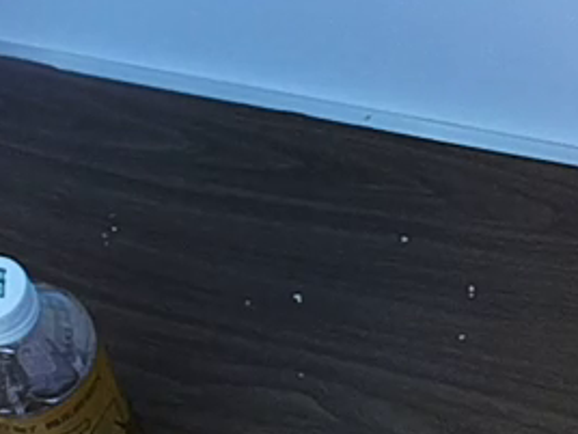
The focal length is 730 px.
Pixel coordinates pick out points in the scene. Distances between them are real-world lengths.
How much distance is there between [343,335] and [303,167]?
140mm

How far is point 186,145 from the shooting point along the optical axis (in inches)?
21.54

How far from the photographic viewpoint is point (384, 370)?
436 millimetres

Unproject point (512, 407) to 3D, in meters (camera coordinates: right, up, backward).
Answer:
(0.132, -0.117, -0.420)

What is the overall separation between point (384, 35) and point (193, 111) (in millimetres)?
161

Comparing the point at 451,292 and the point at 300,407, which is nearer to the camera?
the point at 300,407

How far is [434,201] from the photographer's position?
0.516 metres

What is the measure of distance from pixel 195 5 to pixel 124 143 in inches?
4.74

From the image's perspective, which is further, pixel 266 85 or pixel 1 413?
pixel 266 85

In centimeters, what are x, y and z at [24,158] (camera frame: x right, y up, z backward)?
(-20.3, 4.0, -53.7)

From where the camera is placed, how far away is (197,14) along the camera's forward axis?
556 mm

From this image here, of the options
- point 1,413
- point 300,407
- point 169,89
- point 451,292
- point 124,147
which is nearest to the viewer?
point 1,413

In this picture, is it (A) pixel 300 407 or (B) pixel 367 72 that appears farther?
(B) pixel 367 72

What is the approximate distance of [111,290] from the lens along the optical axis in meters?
0.470

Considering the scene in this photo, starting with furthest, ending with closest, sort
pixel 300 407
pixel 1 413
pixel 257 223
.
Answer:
1. pixel 257 223
2. pixel 300 407
3. pixel 1 413

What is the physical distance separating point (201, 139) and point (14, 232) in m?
0.157

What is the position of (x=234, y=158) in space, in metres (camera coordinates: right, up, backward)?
(-0.041, 0.043, -0.540)

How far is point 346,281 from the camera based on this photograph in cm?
47.6

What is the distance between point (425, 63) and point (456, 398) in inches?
9.92

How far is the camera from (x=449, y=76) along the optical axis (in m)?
0.542

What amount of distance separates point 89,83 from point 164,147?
0.105 m

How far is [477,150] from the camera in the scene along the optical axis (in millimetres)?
548

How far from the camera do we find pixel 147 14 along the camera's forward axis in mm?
569
